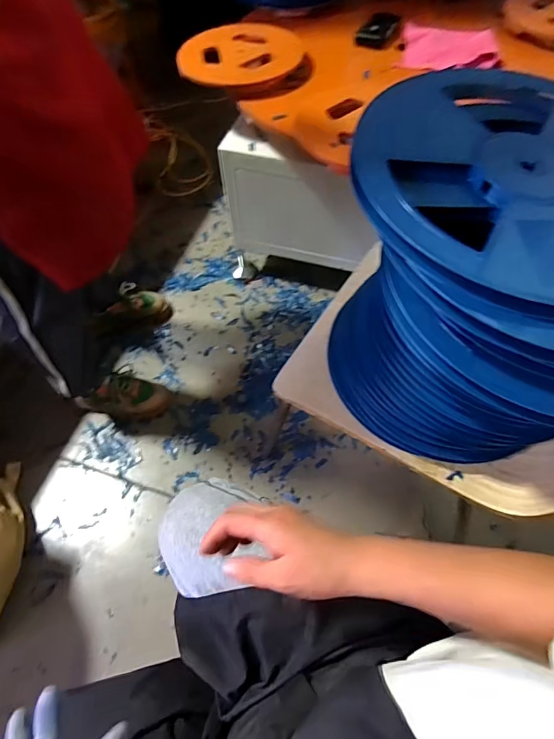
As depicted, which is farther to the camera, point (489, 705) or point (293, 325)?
point (293, 325)

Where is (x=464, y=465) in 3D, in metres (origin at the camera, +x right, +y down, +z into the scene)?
(0.262, 0.134, 0.605)

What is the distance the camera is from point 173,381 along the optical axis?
1.115 metres

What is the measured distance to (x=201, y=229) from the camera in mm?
1398

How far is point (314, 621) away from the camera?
1.550 ft

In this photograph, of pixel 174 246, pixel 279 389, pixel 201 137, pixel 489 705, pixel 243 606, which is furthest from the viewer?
pixel 201 137

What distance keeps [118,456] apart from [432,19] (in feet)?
4.155

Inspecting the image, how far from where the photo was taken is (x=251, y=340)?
118.8 centimetres

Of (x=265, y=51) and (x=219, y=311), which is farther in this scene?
(x=219, y=311)

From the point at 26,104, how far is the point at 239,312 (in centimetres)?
75.2

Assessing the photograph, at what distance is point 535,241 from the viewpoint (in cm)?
36.2

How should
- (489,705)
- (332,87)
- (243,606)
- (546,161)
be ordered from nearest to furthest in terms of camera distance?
(489,705), (546,161), (243,606), (332,87)

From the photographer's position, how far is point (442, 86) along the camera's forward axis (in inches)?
18.04

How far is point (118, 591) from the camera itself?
2.966 ft

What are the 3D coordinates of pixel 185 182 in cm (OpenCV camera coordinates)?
(-30.1, -61.6, 142.7)

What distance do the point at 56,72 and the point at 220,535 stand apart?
0.574m

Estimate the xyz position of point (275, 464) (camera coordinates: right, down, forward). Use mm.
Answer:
(-4, 224, 1019)

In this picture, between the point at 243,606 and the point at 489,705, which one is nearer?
the point at 489,705

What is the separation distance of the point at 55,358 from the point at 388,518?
2.548 feet

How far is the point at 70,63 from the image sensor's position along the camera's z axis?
0.552 metres

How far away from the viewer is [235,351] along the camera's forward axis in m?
1.169

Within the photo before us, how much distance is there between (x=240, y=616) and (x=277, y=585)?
0.198 m

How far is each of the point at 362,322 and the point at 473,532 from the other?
1.953 feet
